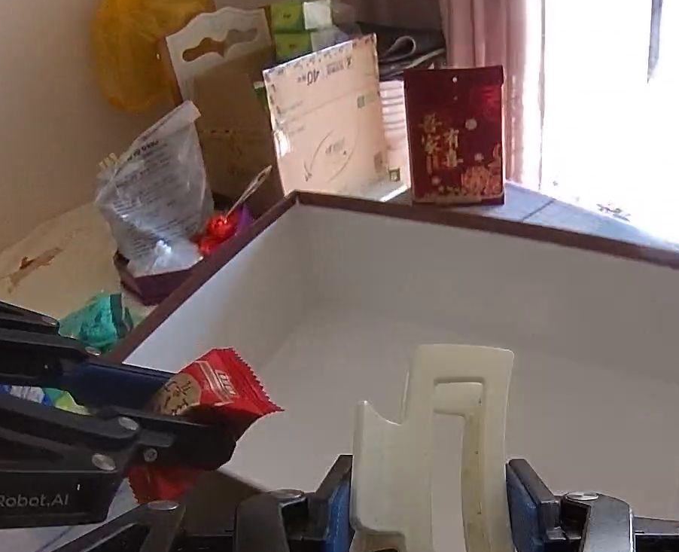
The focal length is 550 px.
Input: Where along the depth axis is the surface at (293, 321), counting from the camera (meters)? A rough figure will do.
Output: I'd say 0.50 m.
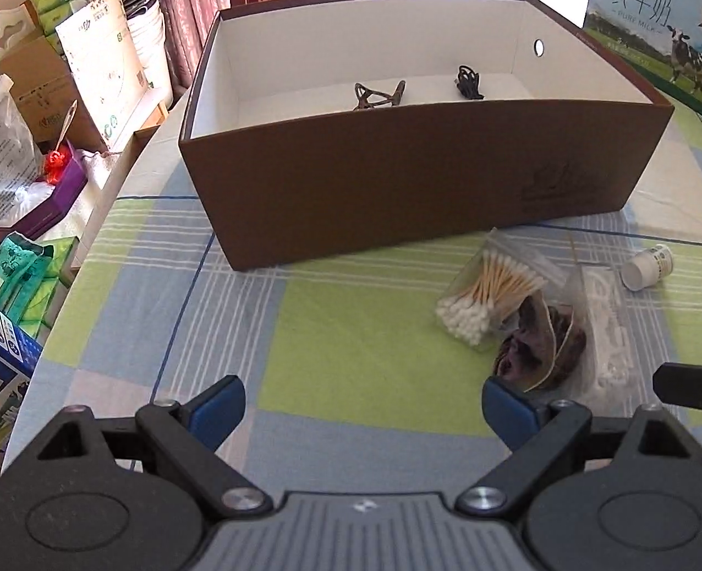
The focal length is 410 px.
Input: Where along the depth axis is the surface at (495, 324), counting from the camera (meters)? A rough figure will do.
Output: I'd say 0.24 m.
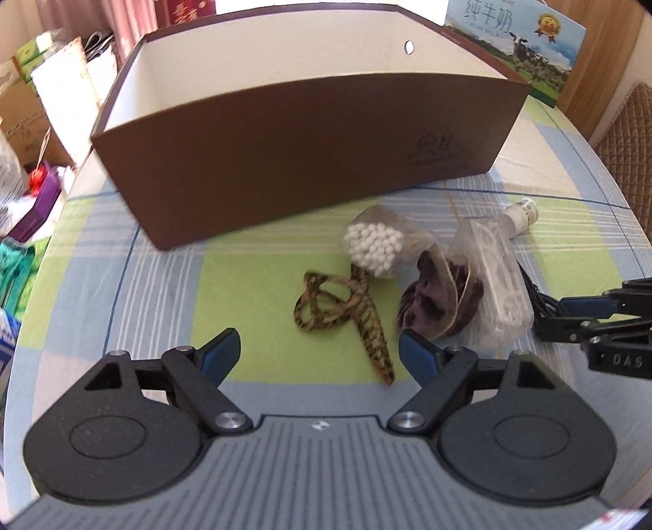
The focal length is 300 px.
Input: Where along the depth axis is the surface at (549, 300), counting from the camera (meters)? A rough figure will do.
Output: I'd say 0.19 m.
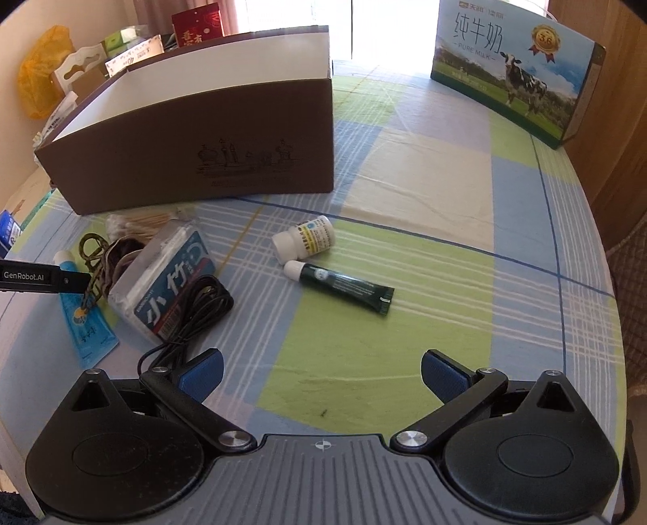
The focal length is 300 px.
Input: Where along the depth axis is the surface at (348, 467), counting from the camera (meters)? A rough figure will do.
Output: I'd say 0.05 m.
